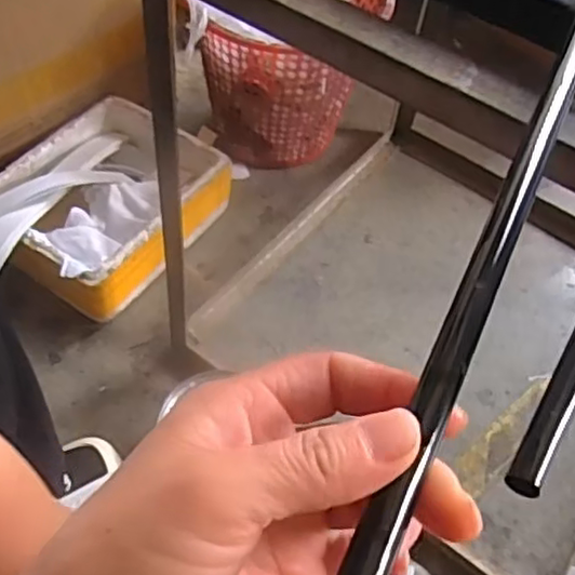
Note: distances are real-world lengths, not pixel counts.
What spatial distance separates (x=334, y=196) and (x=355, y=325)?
240mm

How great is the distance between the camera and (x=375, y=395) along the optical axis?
0.700 ft

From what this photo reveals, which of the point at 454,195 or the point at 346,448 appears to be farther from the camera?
the point at 454,195

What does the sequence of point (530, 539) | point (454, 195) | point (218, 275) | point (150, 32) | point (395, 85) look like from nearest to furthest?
point (395, 85), point (150, 32), point (530, 539), point (218, 275), point (454, 195)

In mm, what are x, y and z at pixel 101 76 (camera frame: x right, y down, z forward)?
(-273, -309, 1001)

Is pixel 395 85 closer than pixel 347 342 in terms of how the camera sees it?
Yes

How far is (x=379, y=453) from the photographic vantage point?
17.8cm

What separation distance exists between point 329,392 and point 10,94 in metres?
0.844

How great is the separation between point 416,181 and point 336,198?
0.452 feet

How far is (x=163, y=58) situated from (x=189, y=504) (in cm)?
43.3

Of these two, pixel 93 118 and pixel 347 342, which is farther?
pixel 93 118

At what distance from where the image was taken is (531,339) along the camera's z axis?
934 millimetres

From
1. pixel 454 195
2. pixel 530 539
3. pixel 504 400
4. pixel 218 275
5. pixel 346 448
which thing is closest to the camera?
pixel 346 448

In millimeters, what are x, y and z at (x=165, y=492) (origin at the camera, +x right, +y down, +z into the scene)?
(-30, 51, 173)

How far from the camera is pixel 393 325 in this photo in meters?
0.916

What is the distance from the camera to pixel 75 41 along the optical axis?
0.939 m

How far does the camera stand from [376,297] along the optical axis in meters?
0.950

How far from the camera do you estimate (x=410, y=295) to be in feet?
3.188

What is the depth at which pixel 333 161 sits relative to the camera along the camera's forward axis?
1097 millimetres

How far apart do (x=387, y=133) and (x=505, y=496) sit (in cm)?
58.6

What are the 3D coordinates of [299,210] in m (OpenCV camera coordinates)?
(0.018, -0.115, 1.033)

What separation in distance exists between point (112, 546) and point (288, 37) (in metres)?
0.353

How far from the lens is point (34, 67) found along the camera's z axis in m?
0.915
